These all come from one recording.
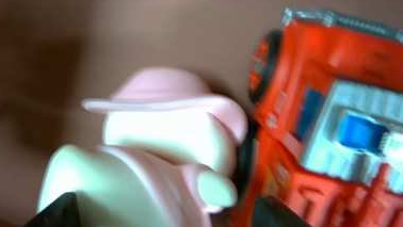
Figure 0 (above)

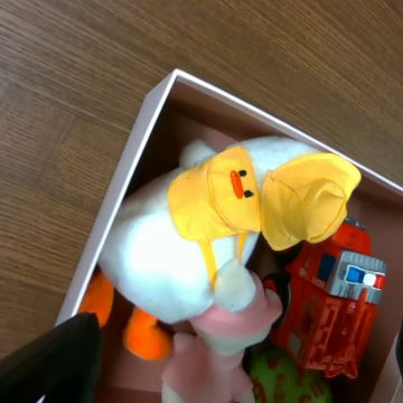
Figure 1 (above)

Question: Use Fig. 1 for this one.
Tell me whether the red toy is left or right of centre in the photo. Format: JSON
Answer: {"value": "right"}

